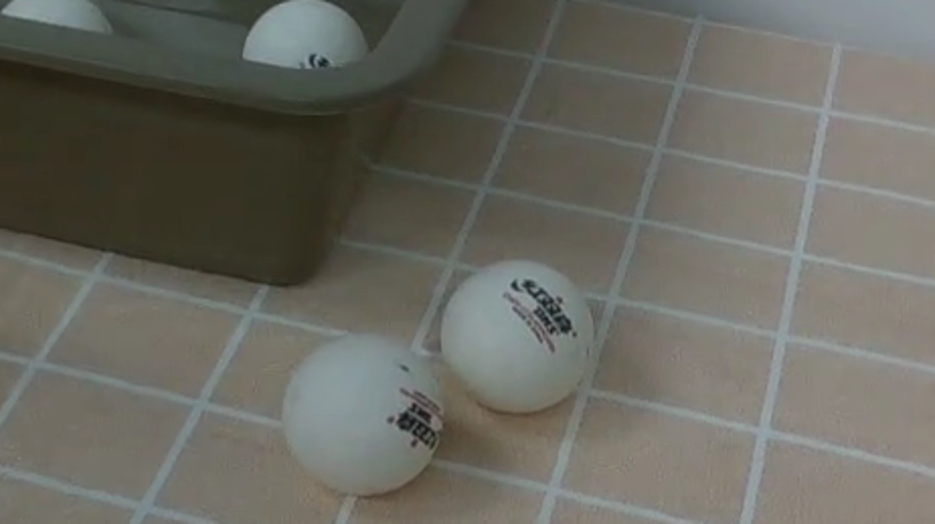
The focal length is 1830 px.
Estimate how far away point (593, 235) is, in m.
0.552
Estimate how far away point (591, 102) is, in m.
0.608
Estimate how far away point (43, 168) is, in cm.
51.5
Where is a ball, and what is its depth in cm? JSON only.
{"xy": [365, 389], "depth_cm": 44.5}
